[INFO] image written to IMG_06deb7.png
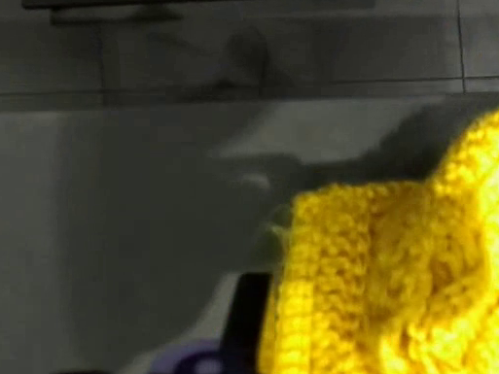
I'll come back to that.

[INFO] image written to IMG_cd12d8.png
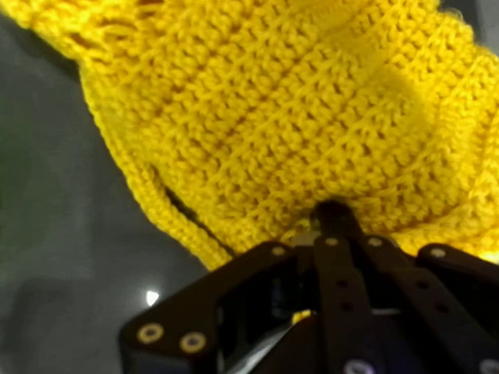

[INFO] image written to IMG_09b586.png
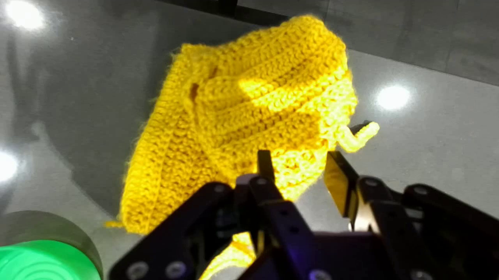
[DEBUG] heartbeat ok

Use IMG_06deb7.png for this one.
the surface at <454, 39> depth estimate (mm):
1210
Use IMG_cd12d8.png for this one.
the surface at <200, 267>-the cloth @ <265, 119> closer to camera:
cloth @ <265, 119>
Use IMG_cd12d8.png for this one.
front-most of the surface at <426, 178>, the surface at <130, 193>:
surface at <426, 178>
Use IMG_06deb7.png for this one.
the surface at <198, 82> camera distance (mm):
1166
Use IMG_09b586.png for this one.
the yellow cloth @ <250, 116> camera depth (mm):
215
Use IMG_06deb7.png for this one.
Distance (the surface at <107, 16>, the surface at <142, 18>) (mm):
53
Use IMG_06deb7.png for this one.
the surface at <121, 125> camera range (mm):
265
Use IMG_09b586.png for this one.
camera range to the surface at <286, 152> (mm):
210
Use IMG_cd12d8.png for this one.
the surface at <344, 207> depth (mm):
155
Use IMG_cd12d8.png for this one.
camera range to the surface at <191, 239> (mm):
167
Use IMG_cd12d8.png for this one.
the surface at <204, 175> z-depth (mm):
158
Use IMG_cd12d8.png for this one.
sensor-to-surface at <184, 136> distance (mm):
157
